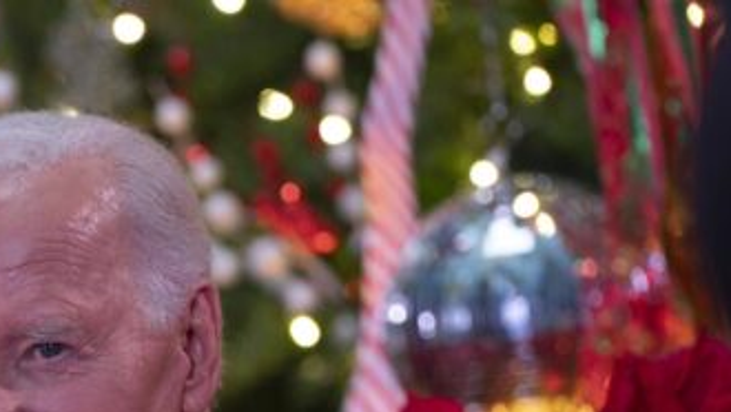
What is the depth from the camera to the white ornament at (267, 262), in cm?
624.8
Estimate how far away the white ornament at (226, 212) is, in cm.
616.2
